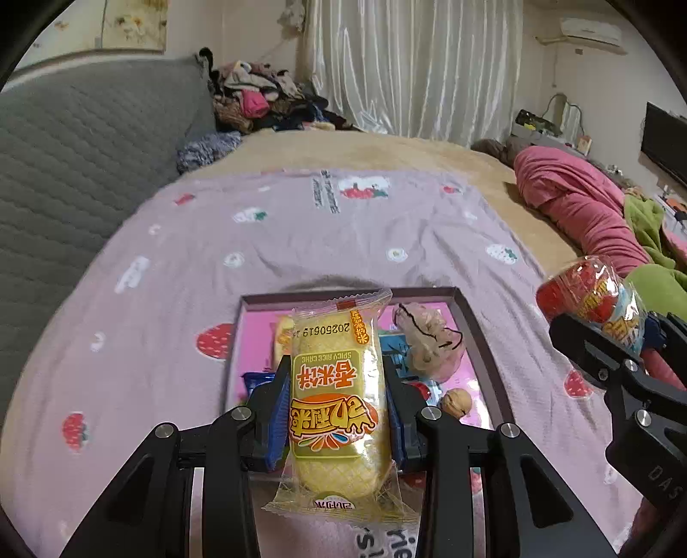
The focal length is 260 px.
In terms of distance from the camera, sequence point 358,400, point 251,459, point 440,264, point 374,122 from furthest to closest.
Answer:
point 374,122 > point 440,264 > point 358,400 > point 251,459

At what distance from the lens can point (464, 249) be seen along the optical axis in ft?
1.510

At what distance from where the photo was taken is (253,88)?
3.989 ft

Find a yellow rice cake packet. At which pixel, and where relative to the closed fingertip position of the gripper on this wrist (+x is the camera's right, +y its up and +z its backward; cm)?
(337, 412), offset (0.0, -0.7, 4.3)

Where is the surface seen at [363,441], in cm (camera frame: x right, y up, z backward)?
(0.8, -5.1, -8.2)

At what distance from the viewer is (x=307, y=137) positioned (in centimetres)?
112.8

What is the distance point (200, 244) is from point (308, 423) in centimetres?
45.4

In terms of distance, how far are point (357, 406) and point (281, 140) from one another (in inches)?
51.56

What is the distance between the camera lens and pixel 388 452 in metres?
0.082

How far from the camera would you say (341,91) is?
5.771 ft

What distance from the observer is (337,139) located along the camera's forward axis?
1105 mm

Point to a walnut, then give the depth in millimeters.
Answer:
[456, 401], 240 millimeters

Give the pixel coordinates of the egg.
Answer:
[592,300]

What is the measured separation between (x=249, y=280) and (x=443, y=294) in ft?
0.947

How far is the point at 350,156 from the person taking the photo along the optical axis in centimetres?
89.1

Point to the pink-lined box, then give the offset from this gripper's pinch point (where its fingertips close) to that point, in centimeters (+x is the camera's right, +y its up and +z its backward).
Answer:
(473,327), offset (17.8, -1.0, -18.9)

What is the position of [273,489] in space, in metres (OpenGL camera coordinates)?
(-0.063, -0.187, -0.198)

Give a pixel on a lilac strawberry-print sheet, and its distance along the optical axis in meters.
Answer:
(300, 231), 0.477 meters

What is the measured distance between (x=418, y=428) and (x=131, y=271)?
0.526m

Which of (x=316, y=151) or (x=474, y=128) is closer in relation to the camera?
(x=316, y=151)

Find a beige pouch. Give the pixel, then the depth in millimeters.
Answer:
(424, 338), 258 millimeters

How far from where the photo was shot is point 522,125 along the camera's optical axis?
1909 millimetres

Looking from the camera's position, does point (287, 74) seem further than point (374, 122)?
No
